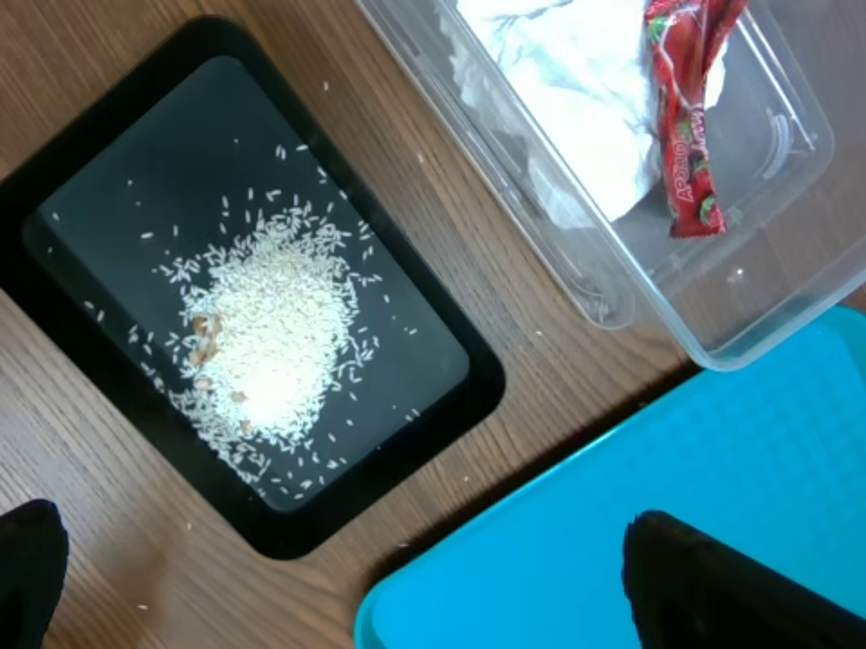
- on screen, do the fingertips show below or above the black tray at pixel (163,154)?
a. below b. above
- a
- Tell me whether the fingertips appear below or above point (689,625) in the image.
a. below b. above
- b
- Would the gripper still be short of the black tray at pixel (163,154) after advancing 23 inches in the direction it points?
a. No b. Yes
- a
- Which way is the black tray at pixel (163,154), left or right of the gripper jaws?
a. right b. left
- b
